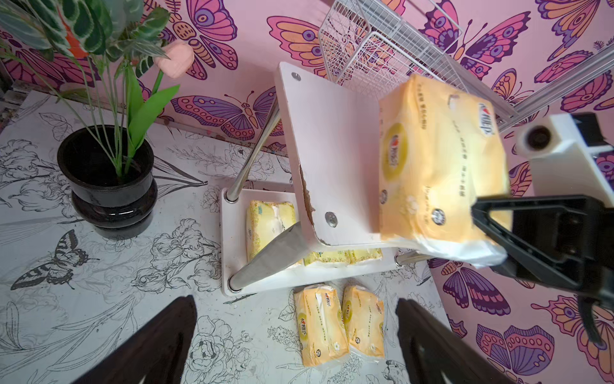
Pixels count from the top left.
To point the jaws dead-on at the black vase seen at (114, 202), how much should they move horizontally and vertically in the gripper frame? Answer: Move the gripper 0.239m left and 0.053m down.
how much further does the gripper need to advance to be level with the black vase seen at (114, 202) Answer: Roughly 0.180m.
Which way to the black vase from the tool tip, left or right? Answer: Looks like left.
